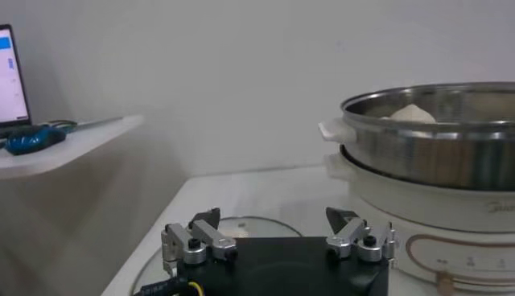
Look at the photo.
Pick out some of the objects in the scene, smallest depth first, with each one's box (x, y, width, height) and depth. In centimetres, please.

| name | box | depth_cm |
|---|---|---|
| stainless steel steamer pot | [319, 82, 196, 109] | 26.0 |
| white electric cooker | [325, 154, 190, 138] | 29.4 |
| blue computer mouse | [5, 125, 62, 30] | 41.4 |
| laptop | [0, 24, 31, 114] | 64.6 |

